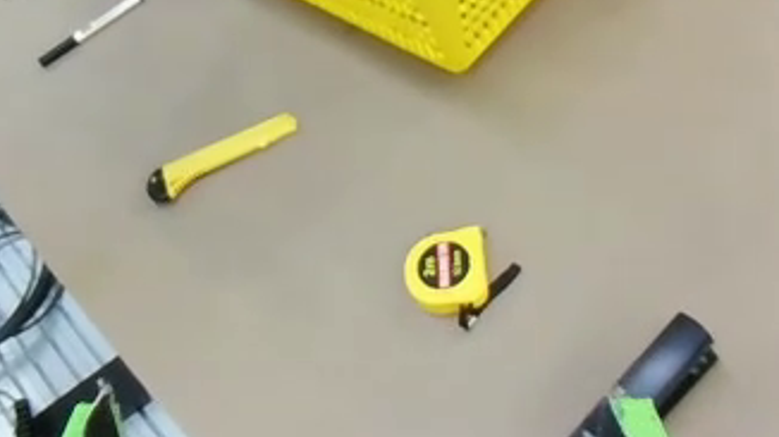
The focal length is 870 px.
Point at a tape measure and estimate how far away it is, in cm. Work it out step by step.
Location: (445, 263)
Edge pixels: (424, 306), (484, 246)
Apparent size = √((484 − 424)² + (306 − 246)²) = 85 px
True size ≈ 6.1 cm
Depth = focal length × true size / apparent size = 870 × 6.1 / 85 = 62.4 cm
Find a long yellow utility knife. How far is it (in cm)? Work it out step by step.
Location: (166, 185)
Edge pixels: (148, 193), (288, 115)
Apparent size = √((288 − 148)² + (193 − 115)²) = 160 px
True size ≈ 14.1 cm
Depth = focal length × true size / apparent size = 870 × 14.1 / 160 = 76.7 cm
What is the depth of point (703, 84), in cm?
65.5
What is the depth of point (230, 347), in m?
0.650
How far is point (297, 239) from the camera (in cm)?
68.9
